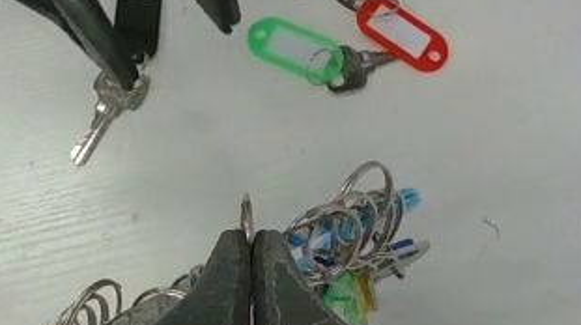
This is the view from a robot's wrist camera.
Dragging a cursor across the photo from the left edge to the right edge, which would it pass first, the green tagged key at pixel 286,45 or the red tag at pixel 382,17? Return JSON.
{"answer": "the green tagged key"}
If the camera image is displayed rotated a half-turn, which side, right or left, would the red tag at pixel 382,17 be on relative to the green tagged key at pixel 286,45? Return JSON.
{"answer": "left"}
